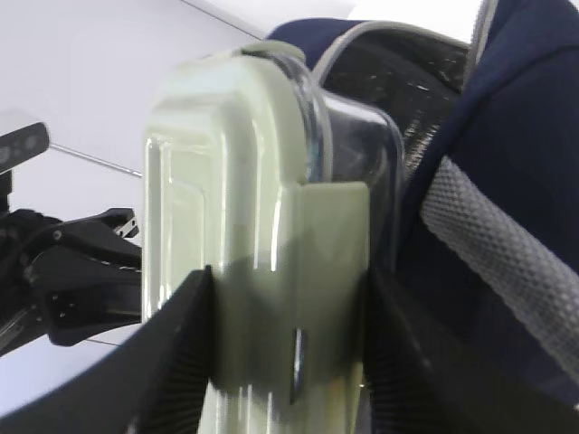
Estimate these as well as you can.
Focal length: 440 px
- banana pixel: Not found
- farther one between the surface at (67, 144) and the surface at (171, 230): The surface at (67, 144)
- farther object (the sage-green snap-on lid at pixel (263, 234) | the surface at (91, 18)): The surface at (91, 18)
